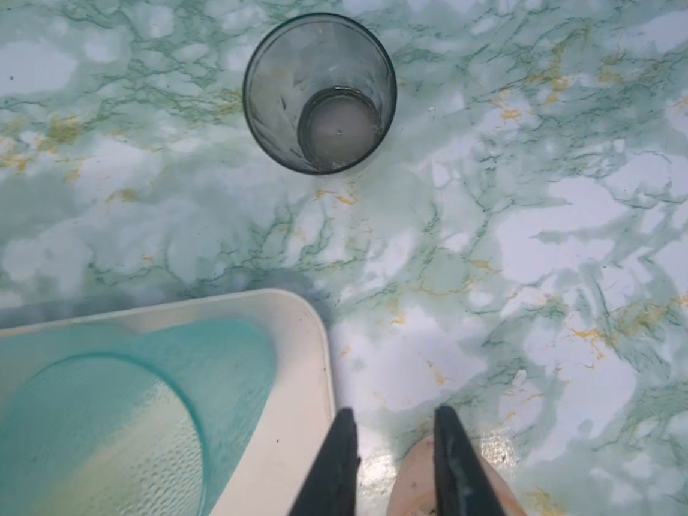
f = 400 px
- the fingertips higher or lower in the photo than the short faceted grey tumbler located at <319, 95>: Lower.
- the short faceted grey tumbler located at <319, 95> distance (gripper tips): 21.1 centimeters.
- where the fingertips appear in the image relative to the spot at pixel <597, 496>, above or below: Above.
